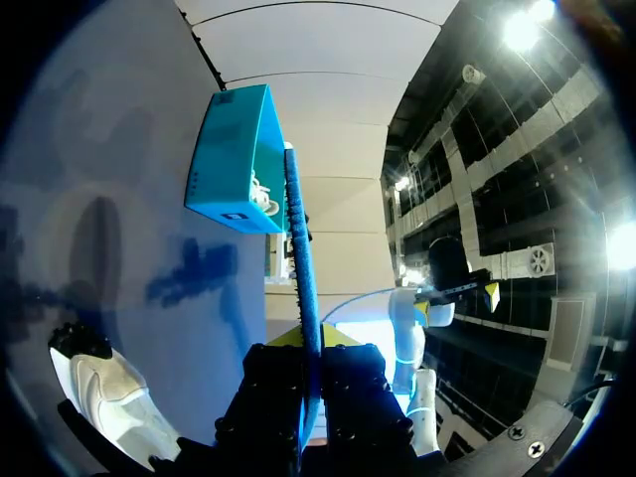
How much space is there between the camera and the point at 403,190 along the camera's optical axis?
6.66 meters

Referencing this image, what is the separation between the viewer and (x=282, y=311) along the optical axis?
2178 millimetres

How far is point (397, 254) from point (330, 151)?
16.156 feet

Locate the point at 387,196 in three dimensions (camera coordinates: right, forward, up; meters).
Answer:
(2.455, 6.838, 1.626)

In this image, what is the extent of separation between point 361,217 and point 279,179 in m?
2.05

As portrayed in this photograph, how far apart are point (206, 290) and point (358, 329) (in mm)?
1650

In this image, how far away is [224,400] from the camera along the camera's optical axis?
423mm

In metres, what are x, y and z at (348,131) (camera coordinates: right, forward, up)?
(0.384, 2.220, 1.323)

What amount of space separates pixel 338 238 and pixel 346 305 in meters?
0.81

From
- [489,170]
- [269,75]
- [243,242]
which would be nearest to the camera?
[243,242]

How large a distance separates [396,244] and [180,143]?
6923mm

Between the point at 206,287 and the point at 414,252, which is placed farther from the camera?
the point at 414,252

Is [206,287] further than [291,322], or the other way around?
[291,322]

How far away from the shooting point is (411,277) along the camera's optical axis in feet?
20.00

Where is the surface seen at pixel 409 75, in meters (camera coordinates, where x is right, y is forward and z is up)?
(0.868, 1.323, 1.554)

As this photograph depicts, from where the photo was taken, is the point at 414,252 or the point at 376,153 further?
the point at 414,252

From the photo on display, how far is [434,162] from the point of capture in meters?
4.99

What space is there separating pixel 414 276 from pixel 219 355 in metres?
6.43

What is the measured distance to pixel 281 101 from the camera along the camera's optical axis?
1770 mm

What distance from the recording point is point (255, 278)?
2.772 ft

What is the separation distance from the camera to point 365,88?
159.9cm

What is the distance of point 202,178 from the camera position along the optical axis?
347mm

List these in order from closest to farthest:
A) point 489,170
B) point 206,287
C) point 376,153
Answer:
point 206,287, point 376,153, point 489,170
